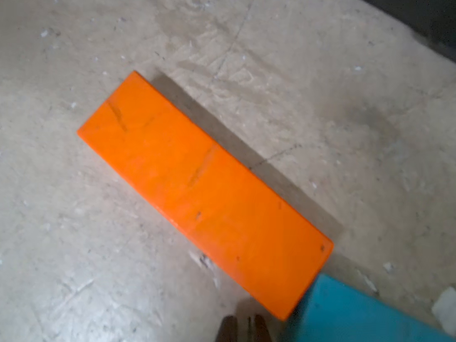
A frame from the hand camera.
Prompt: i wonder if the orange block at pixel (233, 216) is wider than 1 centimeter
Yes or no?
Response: yes

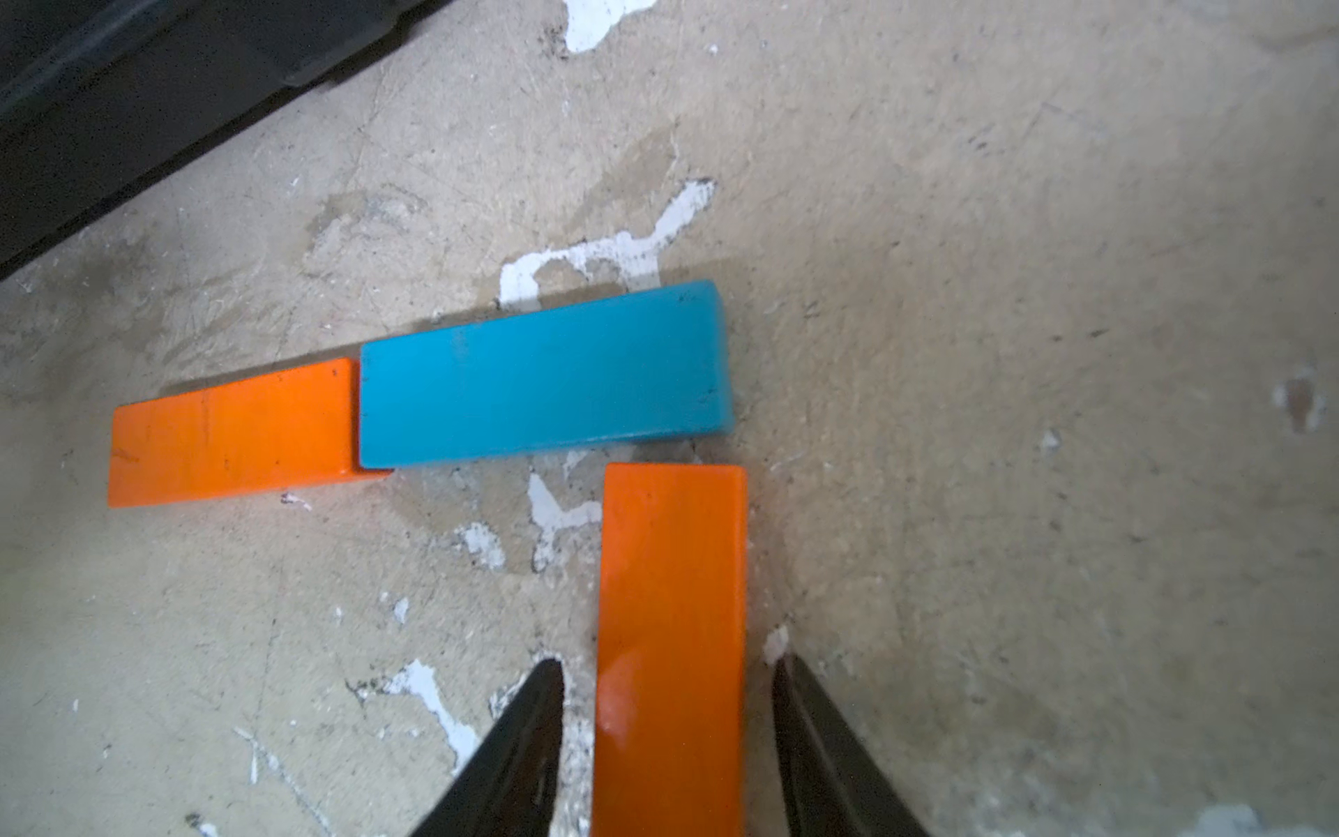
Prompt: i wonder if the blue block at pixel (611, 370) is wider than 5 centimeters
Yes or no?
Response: no

